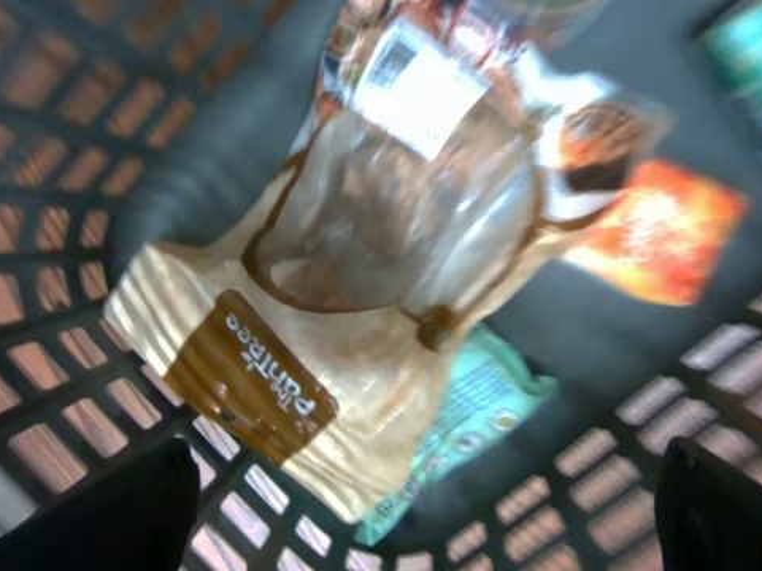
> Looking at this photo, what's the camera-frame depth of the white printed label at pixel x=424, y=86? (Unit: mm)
207 mm from the camera.
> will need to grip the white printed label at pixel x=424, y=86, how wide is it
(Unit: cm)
4.4 cm
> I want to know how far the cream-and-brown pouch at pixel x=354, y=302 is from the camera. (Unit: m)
0.221 m or so.
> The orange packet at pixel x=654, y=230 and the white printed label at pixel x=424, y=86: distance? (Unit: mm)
About 112 mm apart.
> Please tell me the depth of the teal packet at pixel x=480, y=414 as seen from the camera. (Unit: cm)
Around 23.4 cm.
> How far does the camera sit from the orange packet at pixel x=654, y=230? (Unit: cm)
The camera is 21.3 cm from the orange packet at pixel x=654, y=230.
